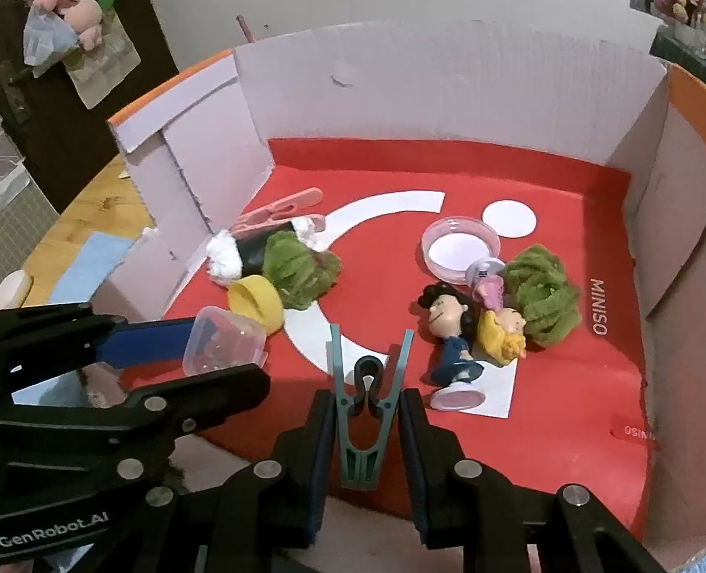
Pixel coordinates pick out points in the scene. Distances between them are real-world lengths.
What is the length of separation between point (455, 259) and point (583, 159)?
109 millimetres

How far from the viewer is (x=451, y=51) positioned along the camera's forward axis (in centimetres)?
16.8

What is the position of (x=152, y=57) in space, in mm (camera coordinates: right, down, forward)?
(-875, -1015, 1144)

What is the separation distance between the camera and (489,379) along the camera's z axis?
0.14m

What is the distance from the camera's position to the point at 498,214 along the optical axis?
0.20m

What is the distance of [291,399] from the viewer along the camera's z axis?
5.86 inches

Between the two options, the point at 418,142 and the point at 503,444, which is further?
the point at 418,142

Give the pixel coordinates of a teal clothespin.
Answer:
(362, 444)

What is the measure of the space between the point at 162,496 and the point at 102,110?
5.003 feet

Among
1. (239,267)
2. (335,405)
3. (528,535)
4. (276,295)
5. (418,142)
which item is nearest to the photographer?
(528,535)

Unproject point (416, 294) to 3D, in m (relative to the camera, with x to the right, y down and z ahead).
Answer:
(0.032, 0.004, 0.176)

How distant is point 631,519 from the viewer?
0.08 m

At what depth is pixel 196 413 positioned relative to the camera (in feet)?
0.34

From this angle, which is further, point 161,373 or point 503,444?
point 161,373

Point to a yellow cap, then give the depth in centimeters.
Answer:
[254,299], 16.1 centimeters

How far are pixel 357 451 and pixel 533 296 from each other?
0.298 ft

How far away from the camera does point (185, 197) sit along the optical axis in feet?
0.68

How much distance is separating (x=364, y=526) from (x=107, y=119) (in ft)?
5.08

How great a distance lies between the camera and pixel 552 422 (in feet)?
0.39
